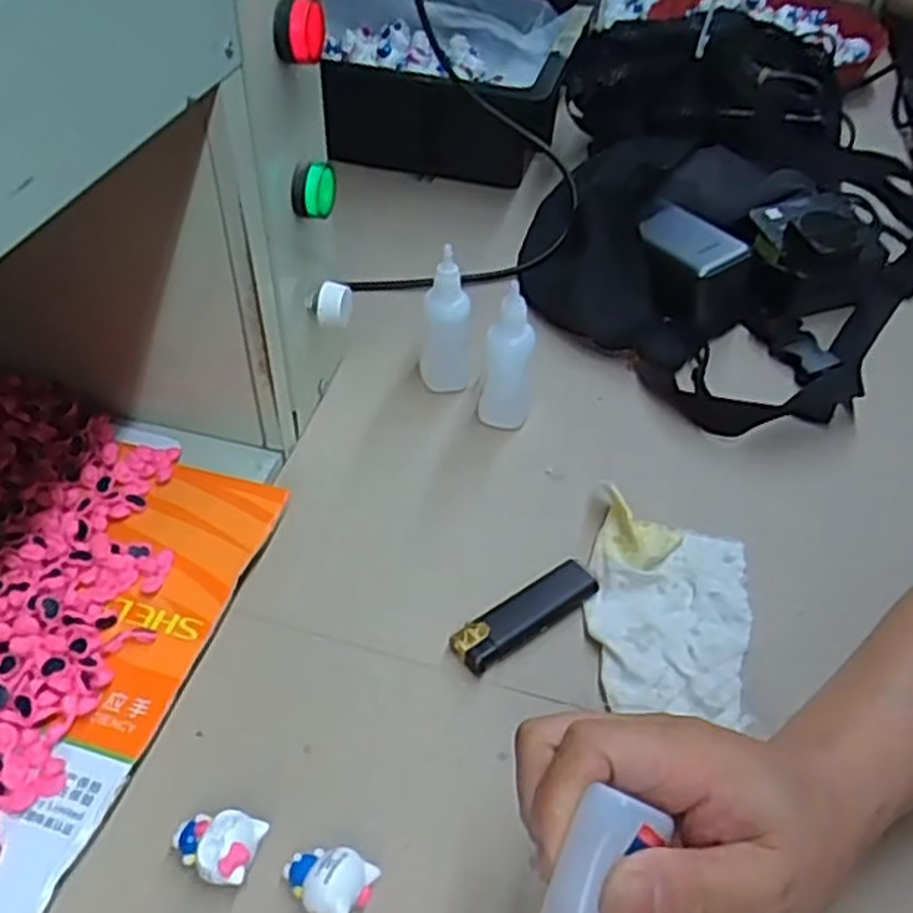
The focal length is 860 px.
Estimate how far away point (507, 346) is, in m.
0.491
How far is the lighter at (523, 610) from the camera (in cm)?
41.5
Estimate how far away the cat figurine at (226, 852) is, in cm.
33.5
